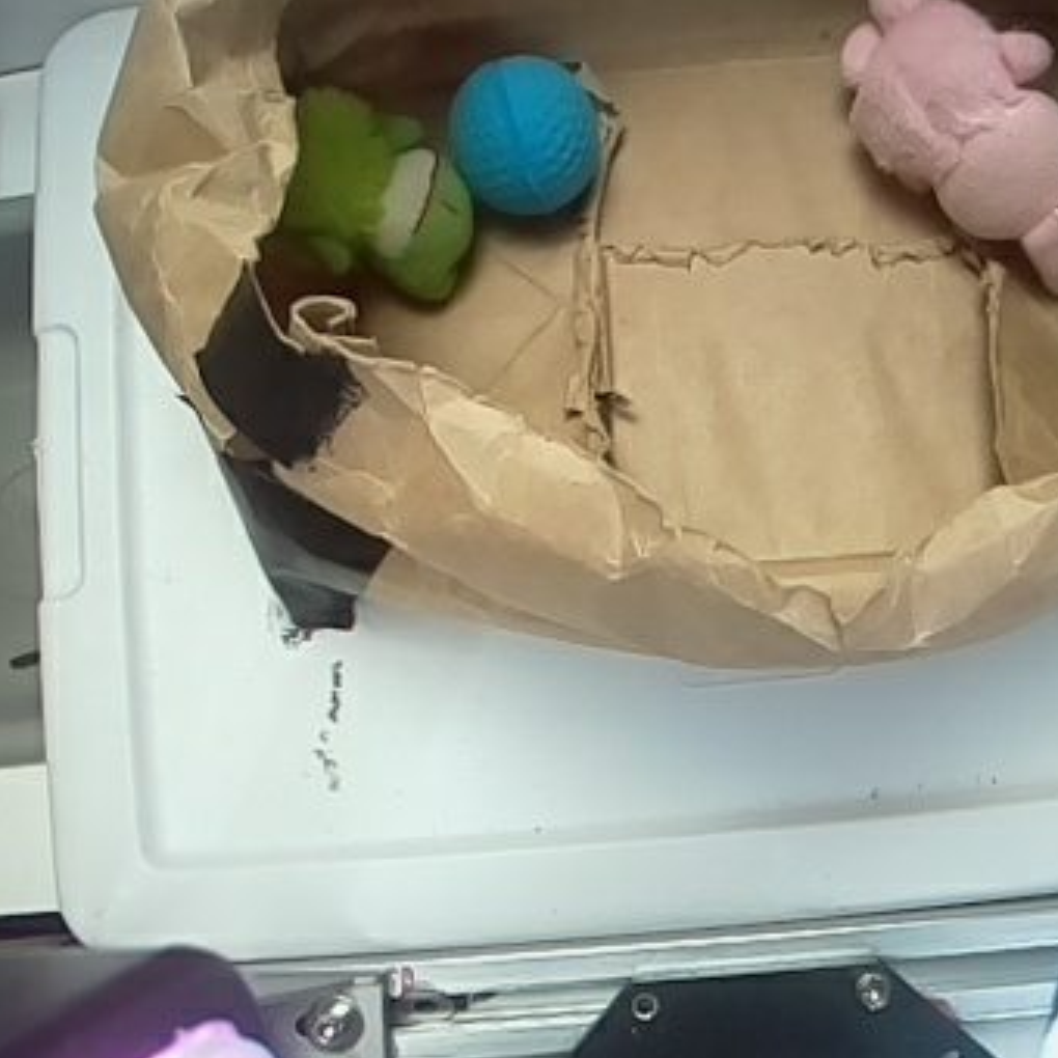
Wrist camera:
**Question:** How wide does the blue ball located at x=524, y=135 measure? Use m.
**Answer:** Looks like 0.04 m.

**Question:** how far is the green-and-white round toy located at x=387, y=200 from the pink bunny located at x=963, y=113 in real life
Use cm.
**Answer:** About 15 cm, straight-line.

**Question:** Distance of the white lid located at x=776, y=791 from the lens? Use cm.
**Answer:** I'd estimate 29 cm.

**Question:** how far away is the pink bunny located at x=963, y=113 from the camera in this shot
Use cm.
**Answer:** The pink bunny located at x=963, y=113 sits about 26 cm away.

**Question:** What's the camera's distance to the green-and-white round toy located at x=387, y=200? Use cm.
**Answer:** The depth is 27 cm.

